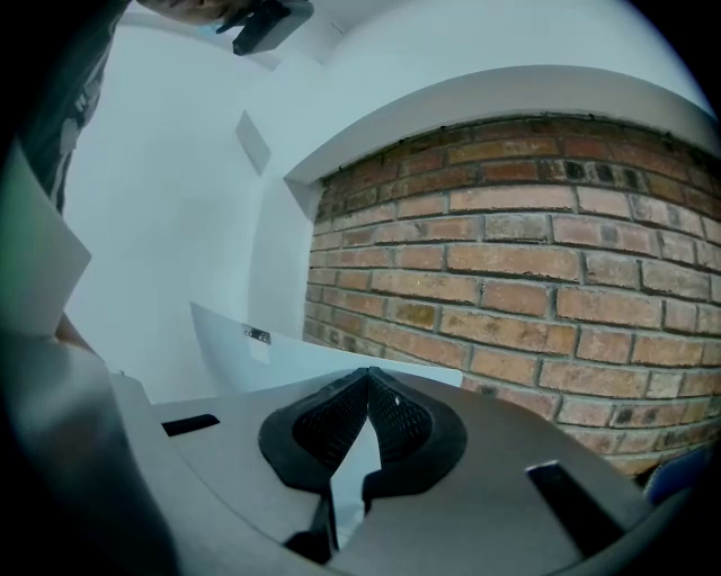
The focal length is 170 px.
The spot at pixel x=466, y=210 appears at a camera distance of 27.8 centimetres.
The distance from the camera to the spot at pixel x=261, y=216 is 48.6 centimetres.
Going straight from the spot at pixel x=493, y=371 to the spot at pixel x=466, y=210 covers 29.5 centimetres.
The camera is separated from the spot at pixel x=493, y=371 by 23.1 centimetres.
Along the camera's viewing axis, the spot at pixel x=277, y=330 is 55.7 centimetres out.
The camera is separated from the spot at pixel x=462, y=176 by 28.0 centimetres.
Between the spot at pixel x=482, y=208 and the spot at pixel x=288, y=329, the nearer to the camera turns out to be the spot at pixel x=482, y=208.
